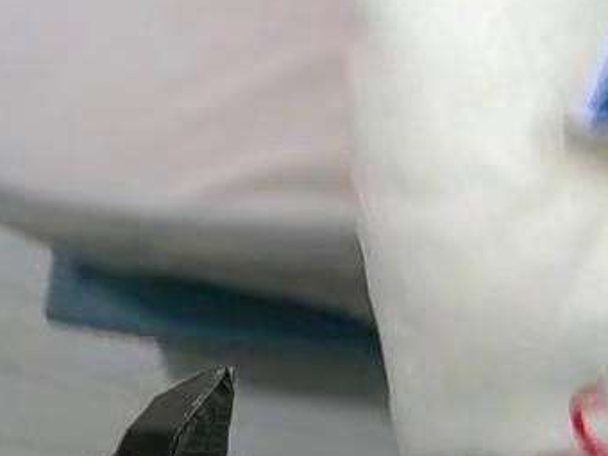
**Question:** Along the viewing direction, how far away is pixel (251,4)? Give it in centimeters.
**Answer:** About 31.9 centimeters.

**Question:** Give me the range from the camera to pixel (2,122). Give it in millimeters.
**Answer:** About 343 millimeters.

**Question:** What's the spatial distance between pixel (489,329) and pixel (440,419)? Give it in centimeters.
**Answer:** About 3.4 centimeters.

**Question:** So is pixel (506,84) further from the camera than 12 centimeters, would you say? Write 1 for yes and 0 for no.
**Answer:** 1

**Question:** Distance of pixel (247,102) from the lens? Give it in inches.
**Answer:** About 12.0 inches.

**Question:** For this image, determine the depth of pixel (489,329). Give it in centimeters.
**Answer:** About 19.1 centimeters.

